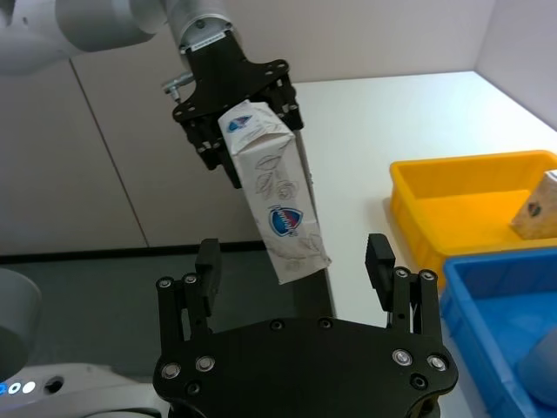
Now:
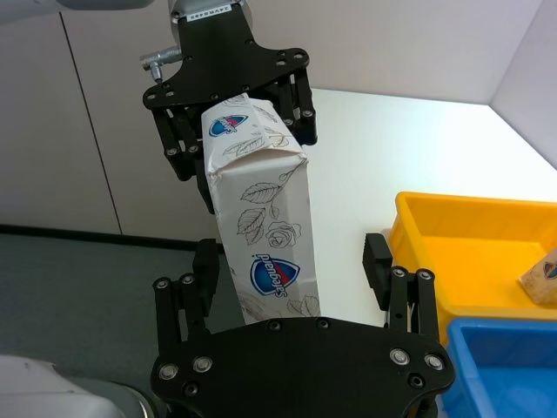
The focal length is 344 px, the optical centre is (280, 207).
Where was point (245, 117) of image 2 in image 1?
[250, 116]
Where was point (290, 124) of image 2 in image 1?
[282, 116]
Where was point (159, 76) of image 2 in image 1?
[178, 96]
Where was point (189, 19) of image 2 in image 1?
[193, 49]
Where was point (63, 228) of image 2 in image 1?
[95, 250]
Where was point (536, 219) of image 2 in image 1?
[521, 168]
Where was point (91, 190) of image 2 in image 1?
[115, 210]
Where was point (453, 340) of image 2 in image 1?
[449, 276]
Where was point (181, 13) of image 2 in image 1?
[187, 45]
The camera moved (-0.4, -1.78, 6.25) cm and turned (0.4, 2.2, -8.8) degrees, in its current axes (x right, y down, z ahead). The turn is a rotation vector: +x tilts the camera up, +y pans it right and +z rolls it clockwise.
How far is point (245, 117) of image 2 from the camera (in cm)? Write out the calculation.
Same point in image 1: (250, 116)
Lens distortion: small
With the camera's turn undone = (250, 116) rotated by (-0.4, -2.2, 8.8) degrees = (251, 114)
Shift in x = 251 - 245 = 6 px, too small to triangulate
Depth by eye: about 13.0 cm
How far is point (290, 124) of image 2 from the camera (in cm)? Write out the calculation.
Same point in image 1: (282, 116)
Lens distortion: small
With the camera's turn undone = (282, 116) rotated by (-0.4, -2.2, 8.8) degrees = (283, 119)
Shift in x = 283 - 290 = -7 px, too small to triangulate
Depth by eye: about 15.8 cm
